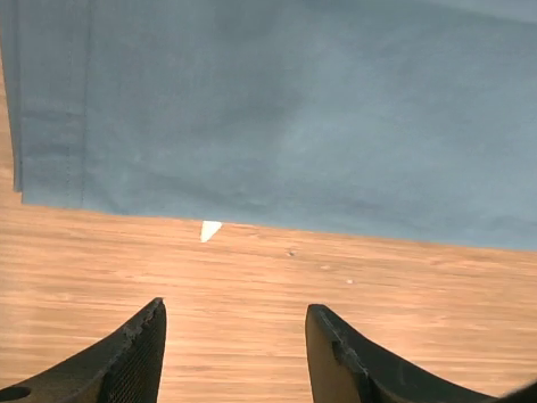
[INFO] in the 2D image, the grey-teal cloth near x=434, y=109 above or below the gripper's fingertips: above
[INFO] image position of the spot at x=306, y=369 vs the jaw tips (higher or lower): lower
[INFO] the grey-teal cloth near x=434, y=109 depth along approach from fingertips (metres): 0.09
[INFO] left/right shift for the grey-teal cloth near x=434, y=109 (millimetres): 87 right
